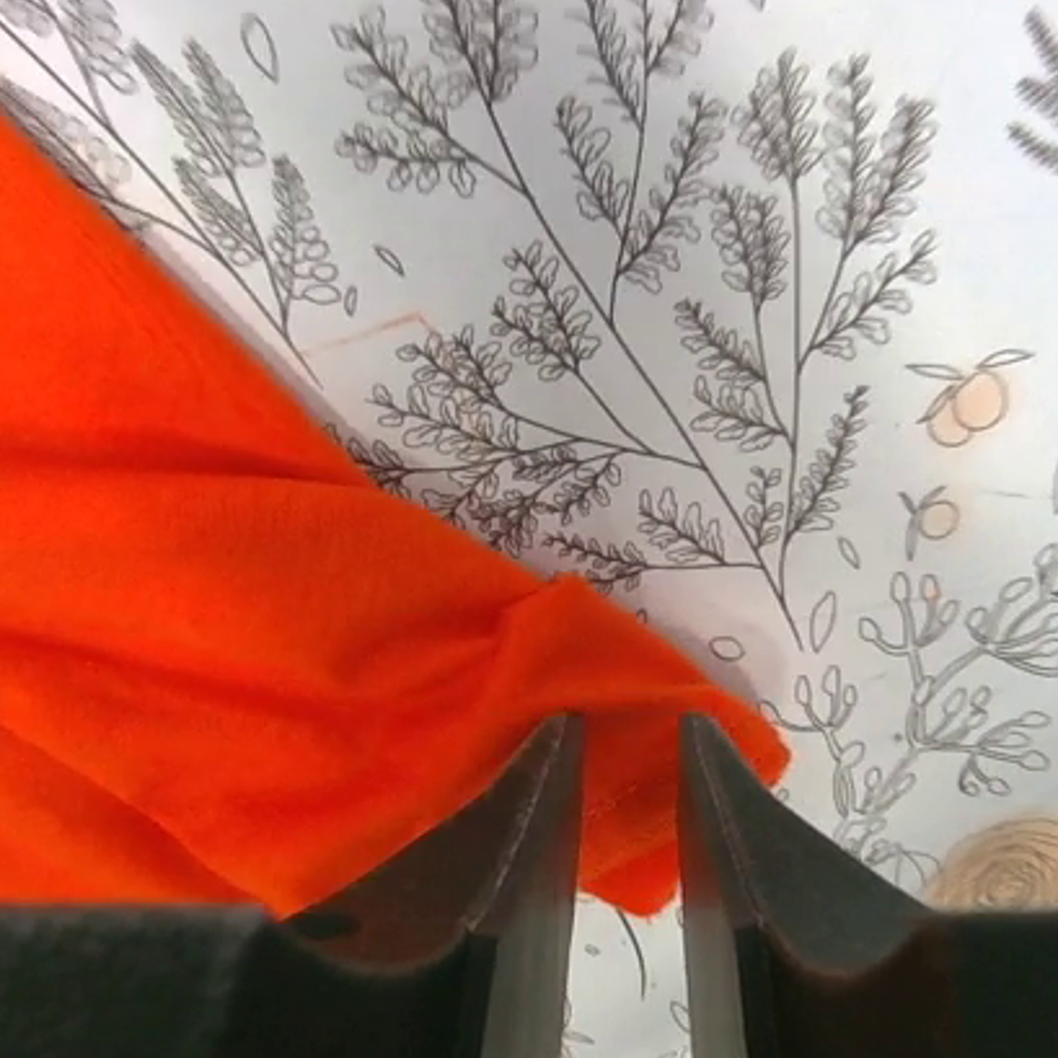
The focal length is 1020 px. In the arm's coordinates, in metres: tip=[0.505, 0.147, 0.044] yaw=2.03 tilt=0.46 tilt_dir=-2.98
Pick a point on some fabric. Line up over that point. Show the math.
Fabric: at (138, 650)
Going straight down, the gripper lands at: (614, 681)
Error right in the picture ≈ -0.070 m
Error up in the picture ≈ 0.011 m
Picture right, in the arm's axes = (cos(yaw), sin(yaw)) = (cos(2.03), sin(2.03)) = (-0.443, 0.896)
Picture up, in the arm's axes = (-sin(yaw), cos(yaw)) = (-0.896, -0.443)
Move = error right × picture right + error up × picture up = -0.070 × (-0.443, 0.896) + 0.011 × (-0.896, -0.443) = (0.021, -0.068) m
Target = tip + move = (0.505, 0.147) + (0.021, -0.068) = (0.526, 0.079) m
Length of the move = √(0.021² + (-0.068)²) = 0.071 m
Already lined up (within 0.02 m)? 0.071 ≥ 0.02, so no
